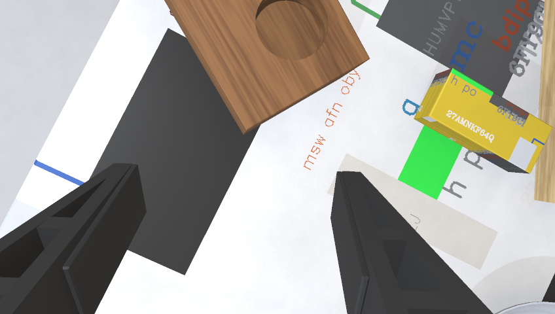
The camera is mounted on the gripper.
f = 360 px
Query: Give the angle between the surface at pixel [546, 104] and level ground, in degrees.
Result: 90°
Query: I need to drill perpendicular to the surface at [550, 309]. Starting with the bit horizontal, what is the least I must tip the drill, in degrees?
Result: 58°
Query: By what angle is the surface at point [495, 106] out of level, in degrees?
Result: 0°
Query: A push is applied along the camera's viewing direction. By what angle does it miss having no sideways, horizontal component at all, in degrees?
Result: 7°
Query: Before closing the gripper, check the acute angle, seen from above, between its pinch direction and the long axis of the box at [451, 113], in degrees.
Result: 25°
